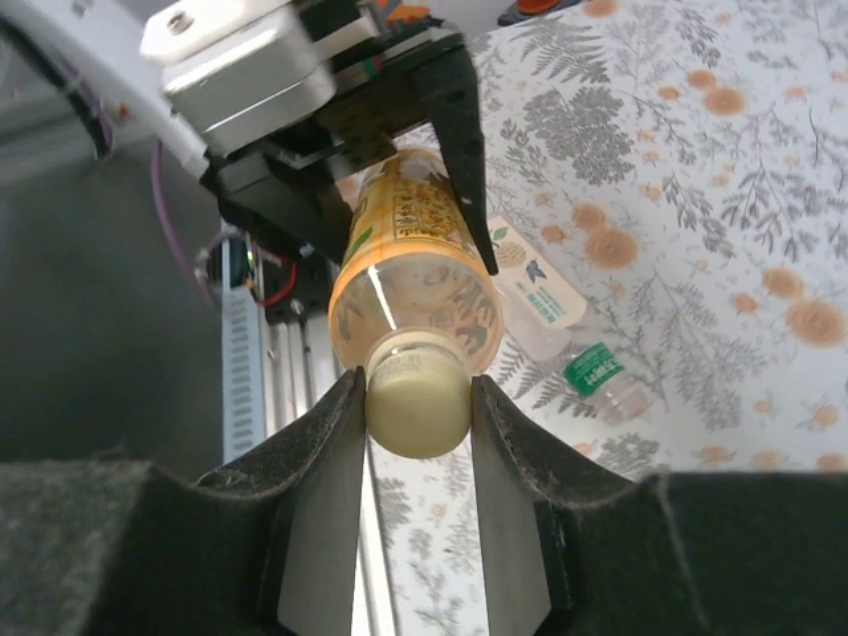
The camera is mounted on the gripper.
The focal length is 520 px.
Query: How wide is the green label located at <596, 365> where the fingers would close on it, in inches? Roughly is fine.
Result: 1
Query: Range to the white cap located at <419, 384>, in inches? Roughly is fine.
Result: 5
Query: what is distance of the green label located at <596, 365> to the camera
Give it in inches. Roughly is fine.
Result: 15
